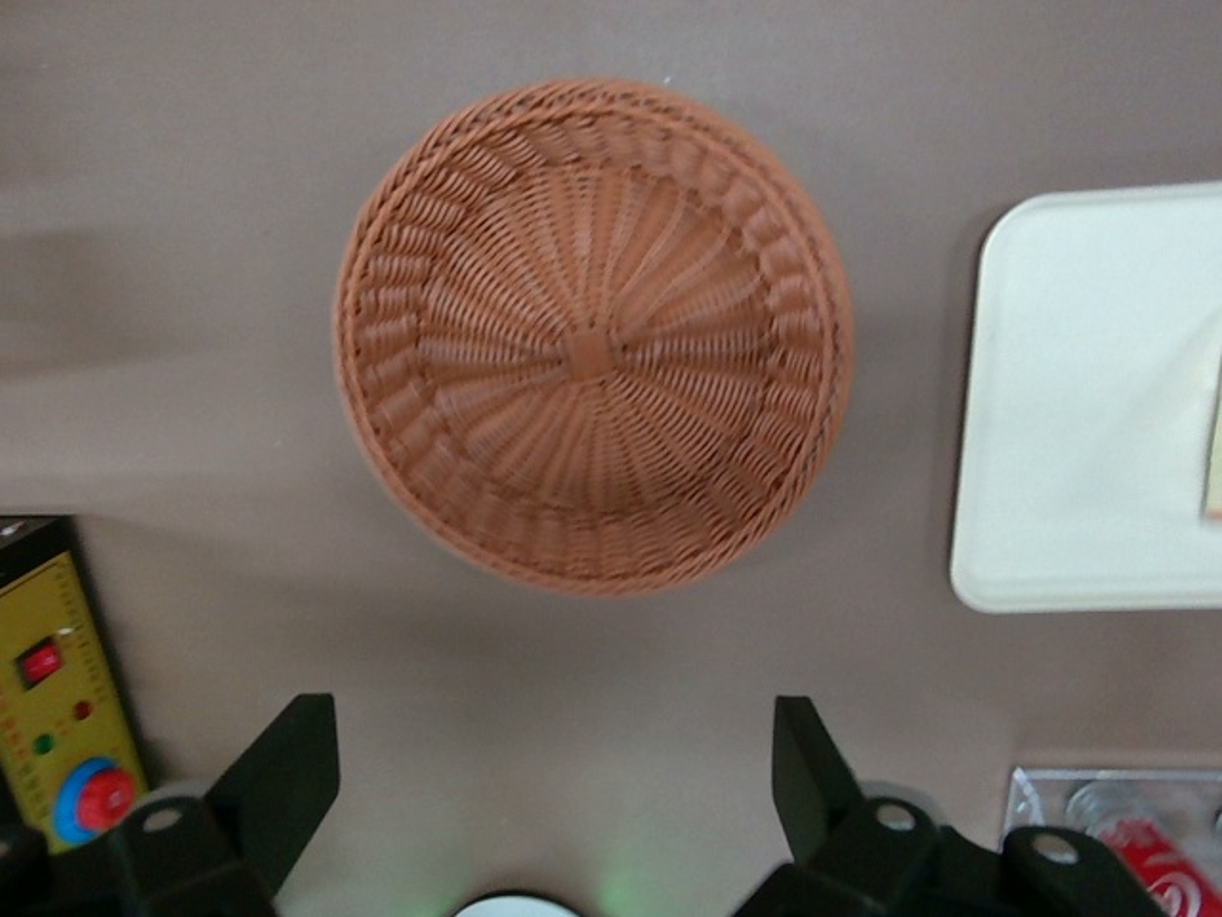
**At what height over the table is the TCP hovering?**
329 mm

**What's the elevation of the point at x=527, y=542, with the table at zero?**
37 mm

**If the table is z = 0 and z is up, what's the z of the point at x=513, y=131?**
51 mm

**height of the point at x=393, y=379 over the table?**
33 mm

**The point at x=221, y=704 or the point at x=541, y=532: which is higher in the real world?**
The point at x=541, y=532

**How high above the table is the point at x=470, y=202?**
20 mm

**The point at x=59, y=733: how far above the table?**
71 mm

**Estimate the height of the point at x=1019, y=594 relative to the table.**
0 mm

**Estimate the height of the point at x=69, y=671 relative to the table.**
48 mm

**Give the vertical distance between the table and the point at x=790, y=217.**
59 mm

